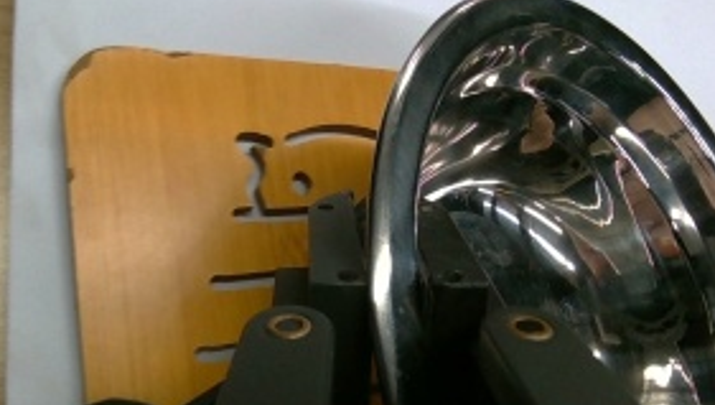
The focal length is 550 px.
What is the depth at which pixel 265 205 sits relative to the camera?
134 mm

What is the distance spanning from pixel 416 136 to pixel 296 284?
3.1 cm

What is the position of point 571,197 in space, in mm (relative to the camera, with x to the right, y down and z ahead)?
(67, -2, 177)

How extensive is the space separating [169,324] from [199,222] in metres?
0.024

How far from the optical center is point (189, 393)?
11.3cm

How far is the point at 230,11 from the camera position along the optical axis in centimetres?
15.2

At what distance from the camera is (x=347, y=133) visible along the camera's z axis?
0.153 metres

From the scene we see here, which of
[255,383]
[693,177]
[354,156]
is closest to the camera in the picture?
[255,383]

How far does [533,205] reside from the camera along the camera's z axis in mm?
175

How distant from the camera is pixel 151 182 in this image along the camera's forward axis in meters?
0.122

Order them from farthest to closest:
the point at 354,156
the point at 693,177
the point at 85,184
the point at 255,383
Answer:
1. the point at 693,177
2. the point at 354,156
3. the point at 85,184
4. the point at 255,383

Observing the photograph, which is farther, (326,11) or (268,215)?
(326,11)

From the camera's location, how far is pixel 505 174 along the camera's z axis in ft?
0.564

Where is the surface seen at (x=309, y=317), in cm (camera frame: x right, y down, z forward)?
(-0.7, 1.6, 7.4)

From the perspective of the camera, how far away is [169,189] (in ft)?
0.405

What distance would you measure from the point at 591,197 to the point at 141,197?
0.134 meters

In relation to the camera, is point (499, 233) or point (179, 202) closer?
point (179, 202)

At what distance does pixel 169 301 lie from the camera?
116 mm

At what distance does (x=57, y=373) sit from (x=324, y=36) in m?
0.114

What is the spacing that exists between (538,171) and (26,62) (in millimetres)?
143

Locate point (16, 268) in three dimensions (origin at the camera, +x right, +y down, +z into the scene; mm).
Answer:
(-70, 14, 109)

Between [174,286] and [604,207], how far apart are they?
0.133 metres

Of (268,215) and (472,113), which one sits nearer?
(268,215)
